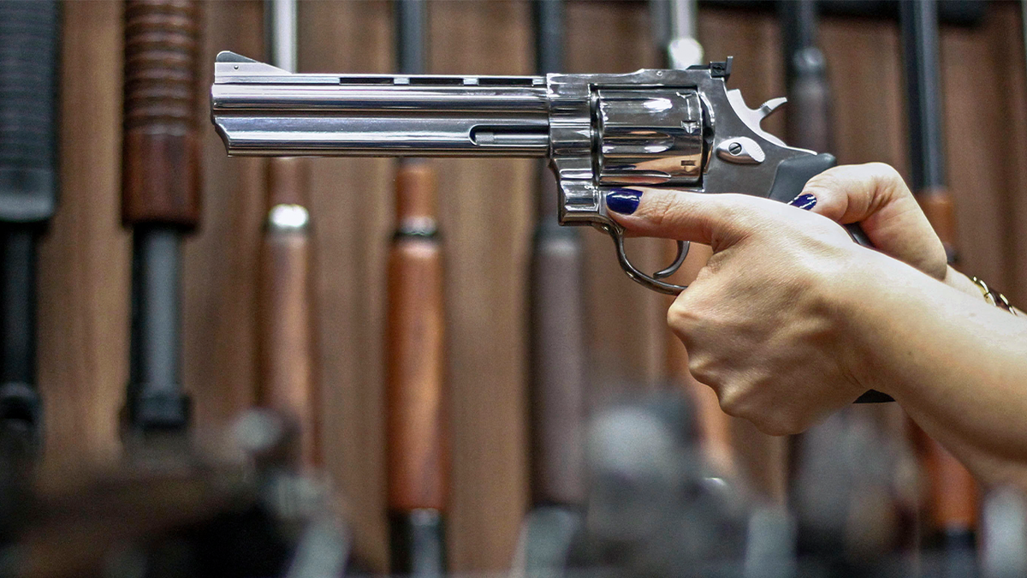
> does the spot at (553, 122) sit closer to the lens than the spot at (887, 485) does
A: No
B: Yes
B
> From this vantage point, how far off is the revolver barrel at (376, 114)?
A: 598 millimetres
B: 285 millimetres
A
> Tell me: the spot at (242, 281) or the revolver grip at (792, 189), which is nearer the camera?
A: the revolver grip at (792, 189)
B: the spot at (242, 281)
A
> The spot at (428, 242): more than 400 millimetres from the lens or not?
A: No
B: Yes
B
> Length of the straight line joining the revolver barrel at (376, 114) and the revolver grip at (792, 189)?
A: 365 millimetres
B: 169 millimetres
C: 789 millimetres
B
